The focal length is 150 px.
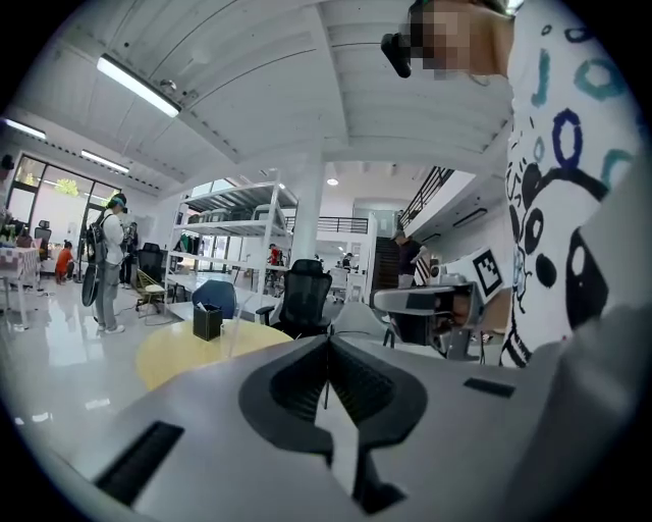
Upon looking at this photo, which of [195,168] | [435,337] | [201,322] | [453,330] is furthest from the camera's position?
[195,168]

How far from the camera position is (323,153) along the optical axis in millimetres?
1926

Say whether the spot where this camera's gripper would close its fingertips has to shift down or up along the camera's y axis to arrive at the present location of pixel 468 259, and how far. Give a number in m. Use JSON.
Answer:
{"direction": "up", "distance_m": 0.055}

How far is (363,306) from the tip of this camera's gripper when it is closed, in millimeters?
1409

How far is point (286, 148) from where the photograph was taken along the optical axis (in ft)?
6.889

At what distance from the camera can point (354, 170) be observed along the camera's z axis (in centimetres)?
721.5

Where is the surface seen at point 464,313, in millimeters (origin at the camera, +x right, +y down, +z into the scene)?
(183, 71, 158)

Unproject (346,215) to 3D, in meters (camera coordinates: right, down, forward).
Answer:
(1.077, -2.277, 7.609)

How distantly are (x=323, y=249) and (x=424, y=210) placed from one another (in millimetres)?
5198

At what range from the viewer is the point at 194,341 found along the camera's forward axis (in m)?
0.451

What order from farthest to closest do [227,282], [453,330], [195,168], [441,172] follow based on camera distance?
[441,172] → [195,168] → [227,282] → [453,330]

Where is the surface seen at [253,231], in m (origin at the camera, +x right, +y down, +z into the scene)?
(-0.981, -0.385, 1.953)

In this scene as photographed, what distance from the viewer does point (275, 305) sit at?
171.8 centimetres

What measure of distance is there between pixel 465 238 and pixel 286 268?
4648 millimetres

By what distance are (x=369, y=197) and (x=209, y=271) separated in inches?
338.16

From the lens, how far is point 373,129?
1.658 m

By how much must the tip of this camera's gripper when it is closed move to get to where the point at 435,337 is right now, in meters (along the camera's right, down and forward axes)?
(0.153, 0.061, 0.074)

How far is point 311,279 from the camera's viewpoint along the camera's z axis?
5.298 feet

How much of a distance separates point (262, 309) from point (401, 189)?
8.297m

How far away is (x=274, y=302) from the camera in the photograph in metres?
1.799

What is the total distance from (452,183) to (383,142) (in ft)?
5.696

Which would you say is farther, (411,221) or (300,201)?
(411,221)

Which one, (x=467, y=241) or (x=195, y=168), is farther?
(x=467, y=241)

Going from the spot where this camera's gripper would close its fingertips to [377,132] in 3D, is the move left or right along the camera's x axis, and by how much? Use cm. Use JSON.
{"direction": "right", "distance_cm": 69.5}

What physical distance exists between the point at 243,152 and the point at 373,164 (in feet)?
20.285

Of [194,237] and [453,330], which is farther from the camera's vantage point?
[194,237]

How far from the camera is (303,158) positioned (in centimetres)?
207.6
